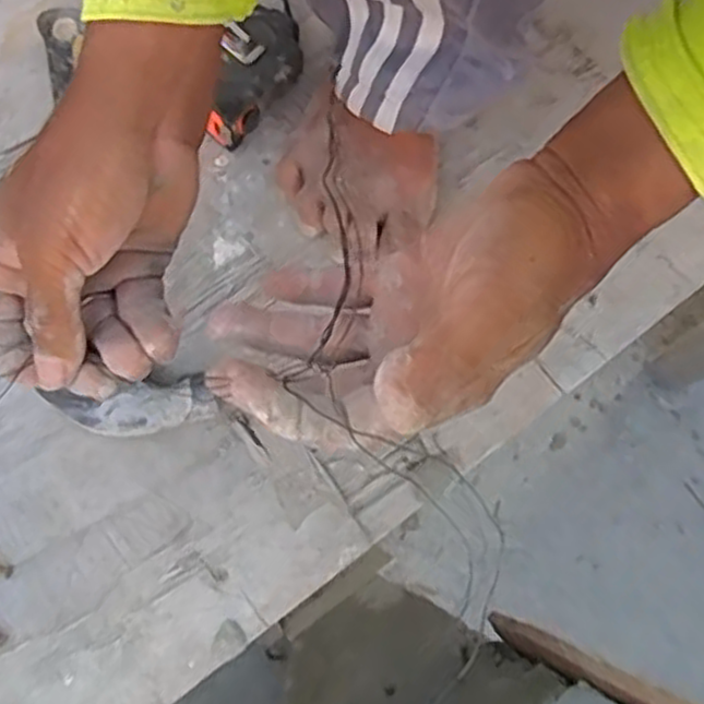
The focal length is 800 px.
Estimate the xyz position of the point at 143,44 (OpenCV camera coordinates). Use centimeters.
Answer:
(-7.8, -11.5, 28.3)

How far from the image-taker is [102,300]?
0.330 meters

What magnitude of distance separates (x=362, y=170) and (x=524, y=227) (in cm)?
21.2

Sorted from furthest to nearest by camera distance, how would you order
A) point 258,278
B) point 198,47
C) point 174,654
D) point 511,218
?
point 258,278 > point 174,654 > point 198,47 > point 511,218

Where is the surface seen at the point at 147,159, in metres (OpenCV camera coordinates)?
(-0.078, -0.074, 0.295)

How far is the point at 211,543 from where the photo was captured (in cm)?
42.7

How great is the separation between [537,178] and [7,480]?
0.318m

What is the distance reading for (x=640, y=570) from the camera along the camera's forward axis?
88.55 inches

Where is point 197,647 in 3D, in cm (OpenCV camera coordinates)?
(-7.8, 14.5, 41.4)

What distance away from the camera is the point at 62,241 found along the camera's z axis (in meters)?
0.279

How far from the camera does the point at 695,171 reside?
0.858ft

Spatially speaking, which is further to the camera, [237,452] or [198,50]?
[237,452]

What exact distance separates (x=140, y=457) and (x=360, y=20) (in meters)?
0.271

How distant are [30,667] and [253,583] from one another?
11.8 centimetres

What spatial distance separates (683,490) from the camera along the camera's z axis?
228.2 centimetres

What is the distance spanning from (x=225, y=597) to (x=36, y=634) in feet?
0.317

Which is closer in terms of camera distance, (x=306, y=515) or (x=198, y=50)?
(x=198, y=50)

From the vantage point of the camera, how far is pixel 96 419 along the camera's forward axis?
415mm

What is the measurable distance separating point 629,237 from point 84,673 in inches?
12.98

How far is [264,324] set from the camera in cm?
32.2

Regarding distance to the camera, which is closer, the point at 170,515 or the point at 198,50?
the point at 198,50

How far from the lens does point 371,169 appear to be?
44.8cm

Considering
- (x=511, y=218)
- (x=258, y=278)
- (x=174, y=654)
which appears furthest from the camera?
(x=258, y=278)
